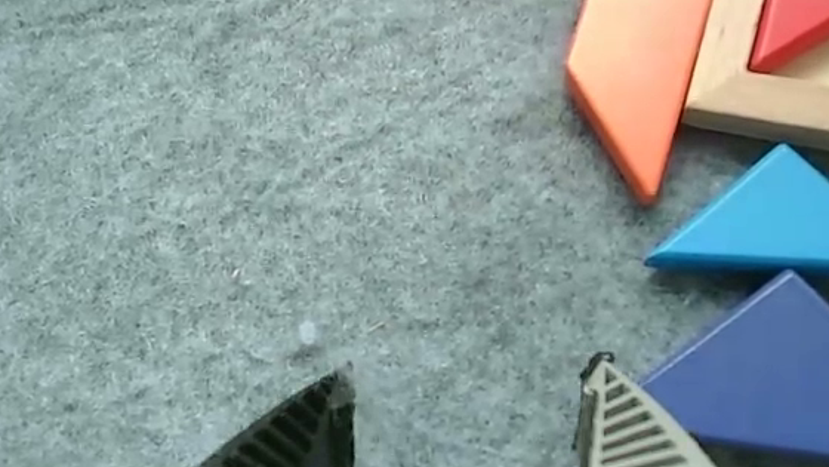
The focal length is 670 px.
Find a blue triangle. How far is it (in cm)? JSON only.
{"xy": [783, 217], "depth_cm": 12.8}
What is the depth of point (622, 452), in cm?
9.7
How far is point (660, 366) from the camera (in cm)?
12.9
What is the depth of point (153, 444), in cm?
16.4
